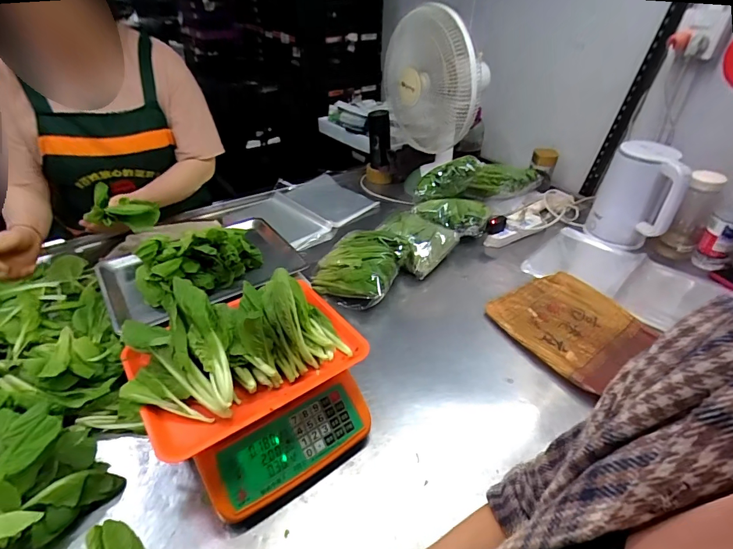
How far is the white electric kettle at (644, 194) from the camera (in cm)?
98.4
